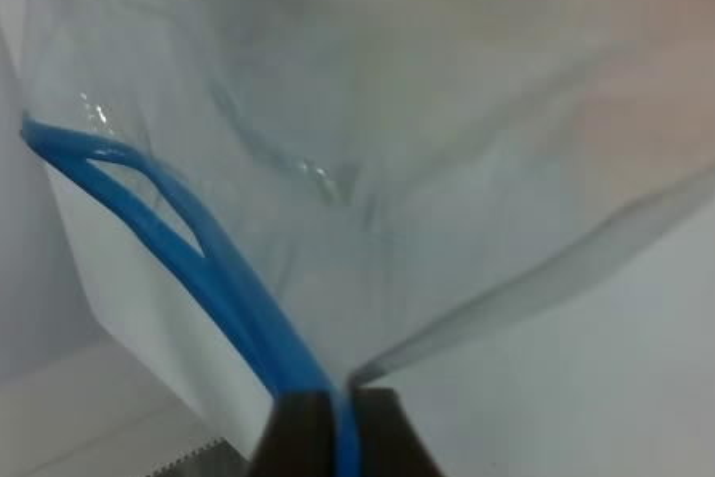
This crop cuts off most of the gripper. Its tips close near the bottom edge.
### How far off is the zip bag at (320, 95) from whoever took this picture? Round it.
12 inches

